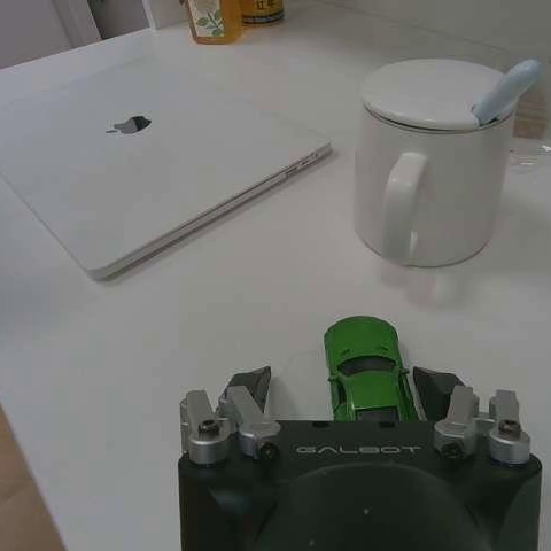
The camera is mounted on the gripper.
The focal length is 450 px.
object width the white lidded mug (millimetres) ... 83
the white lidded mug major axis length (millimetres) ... 119
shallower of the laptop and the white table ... white table
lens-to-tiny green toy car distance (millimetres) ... 210
